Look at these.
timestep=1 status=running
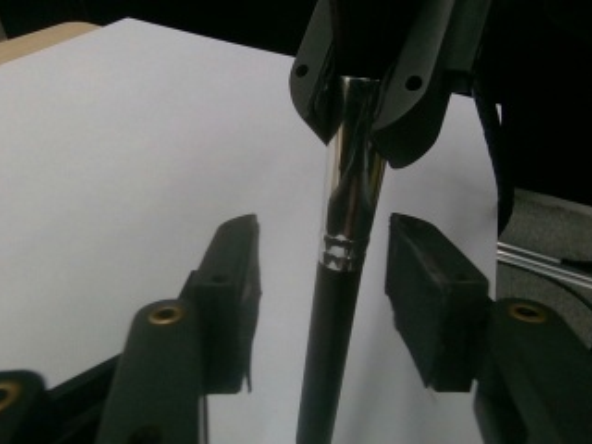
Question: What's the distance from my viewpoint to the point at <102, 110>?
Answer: Depth: 35.7 cm.

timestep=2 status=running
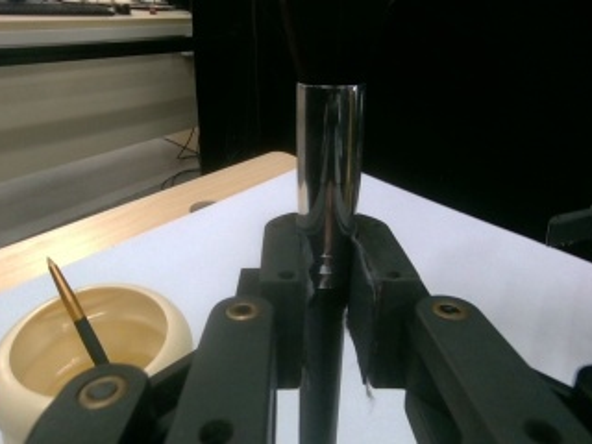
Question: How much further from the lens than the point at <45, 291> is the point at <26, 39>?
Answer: Roughly 69.8 cm farther from the camera.

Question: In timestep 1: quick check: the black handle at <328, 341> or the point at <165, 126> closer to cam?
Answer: It looks like the black handle at <328, 341> is nearer.

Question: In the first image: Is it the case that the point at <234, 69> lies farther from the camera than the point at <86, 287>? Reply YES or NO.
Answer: YES

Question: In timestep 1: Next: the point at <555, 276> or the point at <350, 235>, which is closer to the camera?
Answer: The point at <350, 235>, by the look of it.

